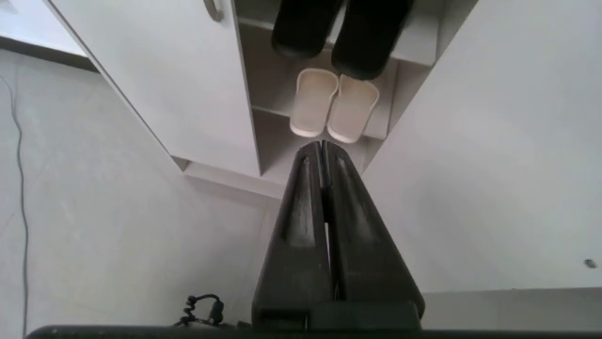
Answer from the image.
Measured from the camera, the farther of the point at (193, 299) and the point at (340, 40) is the point at (193, 299).
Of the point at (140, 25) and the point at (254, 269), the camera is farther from the point at (254, 269).
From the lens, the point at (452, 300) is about 92.4 cm away.
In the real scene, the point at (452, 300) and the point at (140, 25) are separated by 104.8 cm, point to point.
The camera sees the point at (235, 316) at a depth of 86.8 cm.
